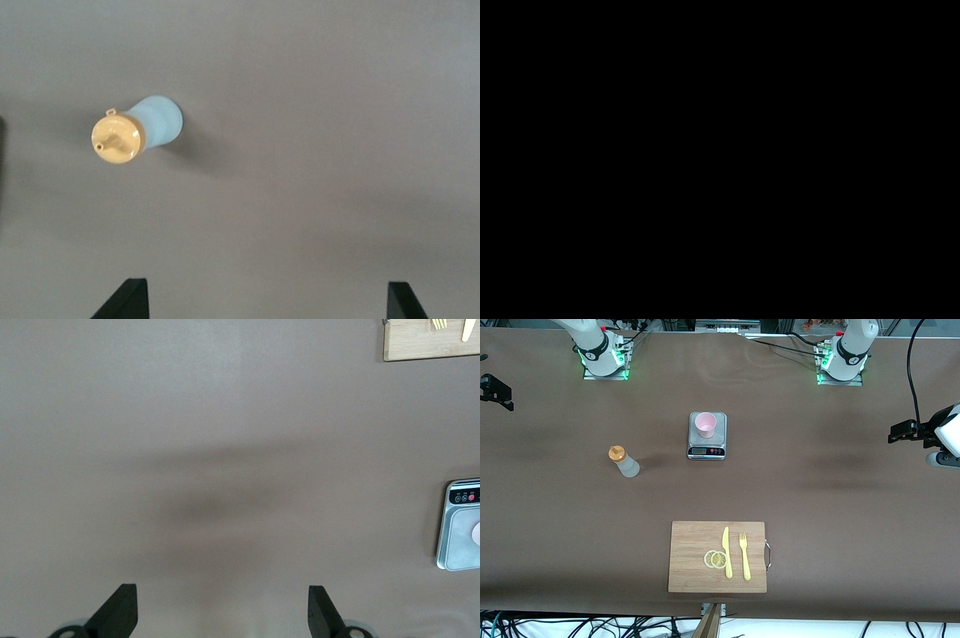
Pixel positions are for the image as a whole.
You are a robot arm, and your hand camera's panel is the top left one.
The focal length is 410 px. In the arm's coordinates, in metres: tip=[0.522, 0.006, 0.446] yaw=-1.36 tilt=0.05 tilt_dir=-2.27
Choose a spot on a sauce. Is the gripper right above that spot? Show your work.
Sauce: at (140, 127)
Spot straight below the gripper: (277, 134)
Gap right in the picture ~ -0.152 m
Gap up in the picture ~ 0.031 m
Picture right, in the arm's axes = (cos(yaw), sin(yaw)) = (cos(-1.36), sin(-1.36)) = (0.209, -0.978)
Picture up, in the arm's axes = (-sin(yaw), cos(yaw)) = (0.978, 0.209)
Move = gap right * picture right + gap up * picture up = -0.152 * (0.209, -0.978) + 0.031 * (0.978, 0.209) = (-0.001, 0.155) m
New position = tip + move = (0.522, 0.006) + (-0.001, 0.155) = (0.521, 0.161) m
Length of the move = sqrt((-0.001)**2 + 0.155**2) = 0.155 m
Lined up (within 0.02 m)? 0.155 >= 0.02, so no
